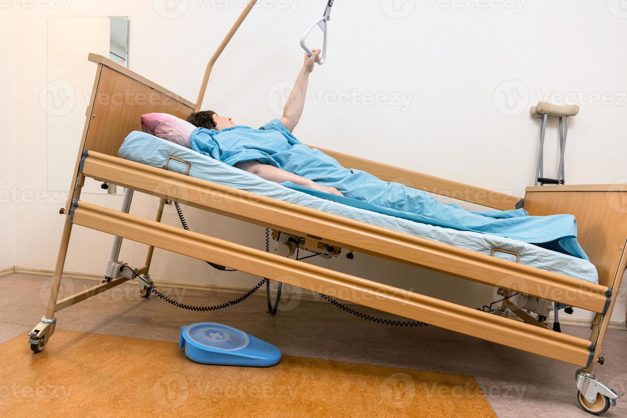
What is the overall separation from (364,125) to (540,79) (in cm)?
105

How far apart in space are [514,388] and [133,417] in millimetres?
1330

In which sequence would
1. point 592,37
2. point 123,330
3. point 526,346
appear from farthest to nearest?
point 592,37 → point 123,330 → point 526,346

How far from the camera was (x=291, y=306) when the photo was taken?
2.33 metres

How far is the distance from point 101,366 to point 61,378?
0.12 m

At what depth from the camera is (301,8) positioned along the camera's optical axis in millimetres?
2404

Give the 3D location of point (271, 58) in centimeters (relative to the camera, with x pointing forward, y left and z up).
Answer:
(245, 26, 93)

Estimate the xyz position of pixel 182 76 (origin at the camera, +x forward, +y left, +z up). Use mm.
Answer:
(2502, 825, 835)

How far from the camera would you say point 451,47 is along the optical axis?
233 centimetres

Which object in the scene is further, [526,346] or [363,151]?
[363,151]

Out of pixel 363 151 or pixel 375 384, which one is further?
pixel 363 151

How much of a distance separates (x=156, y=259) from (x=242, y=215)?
55.5 inches

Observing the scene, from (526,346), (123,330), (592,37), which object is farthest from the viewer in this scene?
(592,37)

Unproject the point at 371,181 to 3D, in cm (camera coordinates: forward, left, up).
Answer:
(178, -26, 12)

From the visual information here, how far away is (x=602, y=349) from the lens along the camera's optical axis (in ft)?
6.59

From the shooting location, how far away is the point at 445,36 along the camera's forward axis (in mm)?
2334

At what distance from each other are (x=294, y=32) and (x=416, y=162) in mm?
1084

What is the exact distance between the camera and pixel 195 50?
2480 mm

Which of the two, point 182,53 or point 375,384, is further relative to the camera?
point 182,53

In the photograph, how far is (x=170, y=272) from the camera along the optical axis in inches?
100

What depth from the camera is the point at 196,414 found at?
3.76 ft

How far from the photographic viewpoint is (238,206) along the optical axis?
140 cm

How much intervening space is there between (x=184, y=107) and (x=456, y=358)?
186 cm
